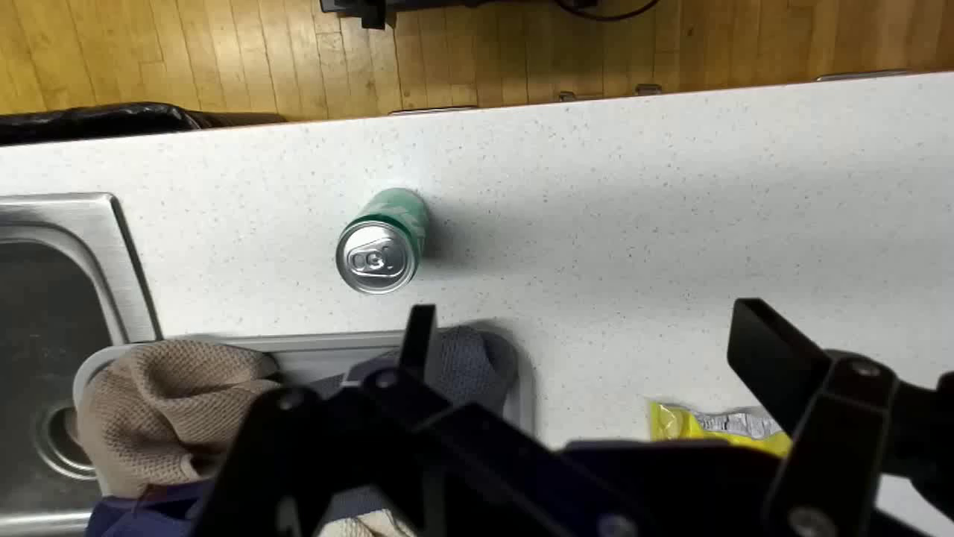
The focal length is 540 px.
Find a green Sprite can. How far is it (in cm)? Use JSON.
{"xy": [378, 250], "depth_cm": 36.5}
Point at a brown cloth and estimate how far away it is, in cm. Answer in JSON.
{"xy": [167, 400], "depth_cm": 42.1}
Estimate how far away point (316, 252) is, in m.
0.473
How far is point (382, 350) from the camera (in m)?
0.496
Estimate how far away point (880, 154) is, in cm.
45.3
